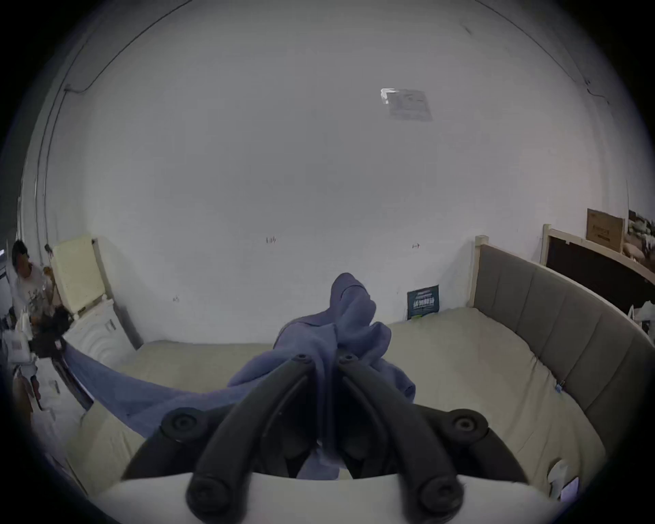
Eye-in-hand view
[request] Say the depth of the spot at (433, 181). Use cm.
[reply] around 72 centimeters
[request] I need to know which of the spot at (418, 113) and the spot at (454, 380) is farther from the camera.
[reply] the spot at (418, 113)
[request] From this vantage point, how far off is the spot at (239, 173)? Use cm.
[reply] around 68 centimeters
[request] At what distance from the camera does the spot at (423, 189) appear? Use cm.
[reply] around 73 centimeters
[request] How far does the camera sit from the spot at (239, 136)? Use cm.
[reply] around 63 centimeters
